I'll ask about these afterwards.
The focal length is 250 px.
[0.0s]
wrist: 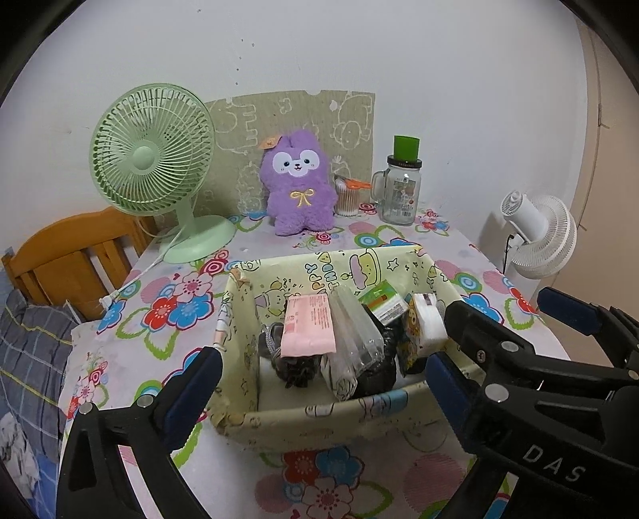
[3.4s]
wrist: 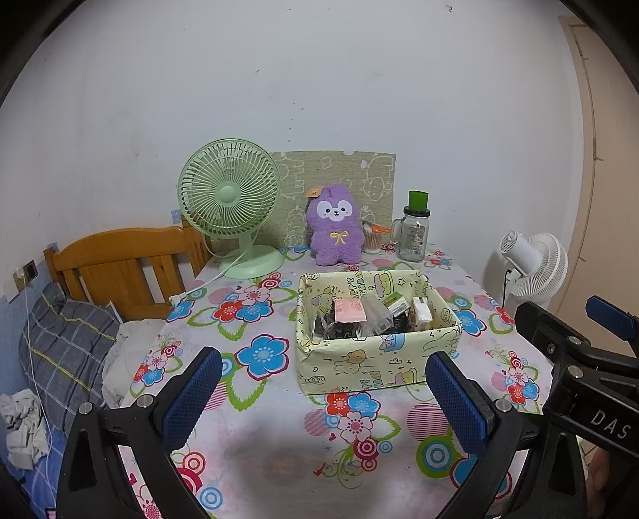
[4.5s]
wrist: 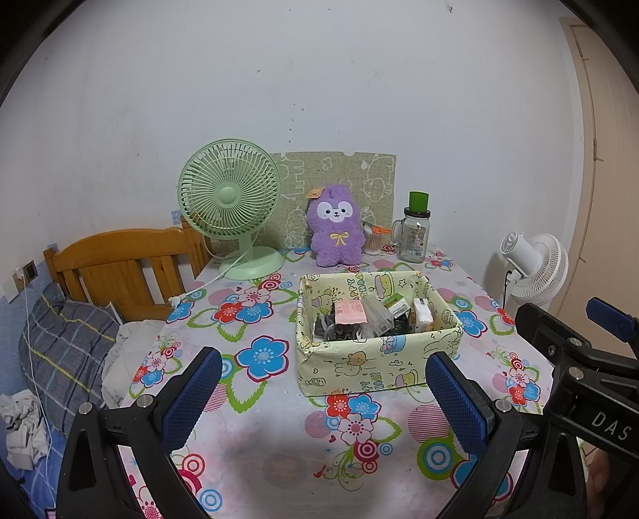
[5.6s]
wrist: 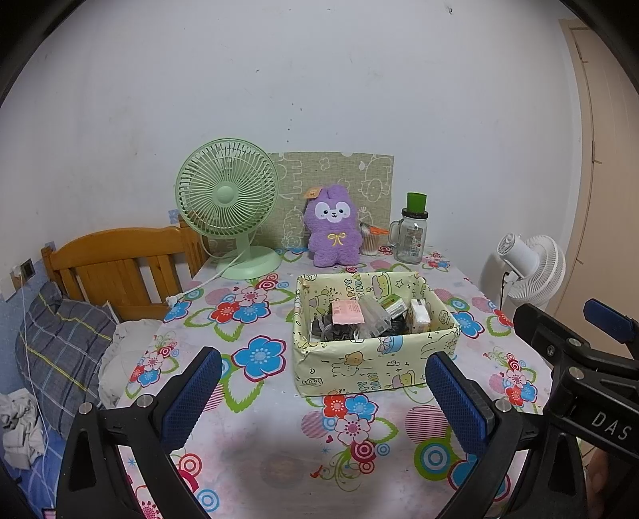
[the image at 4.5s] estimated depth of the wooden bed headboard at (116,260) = 26 inches
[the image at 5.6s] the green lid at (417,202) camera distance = 23 inches
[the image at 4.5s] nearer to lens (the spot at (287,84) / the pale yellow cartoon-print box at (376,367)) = the pale yellow cartoon-print box at (376,367)
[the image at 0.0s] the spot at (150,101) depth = 8 inches
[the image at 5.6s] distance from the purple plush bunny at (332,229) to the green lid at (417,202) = 9 inches
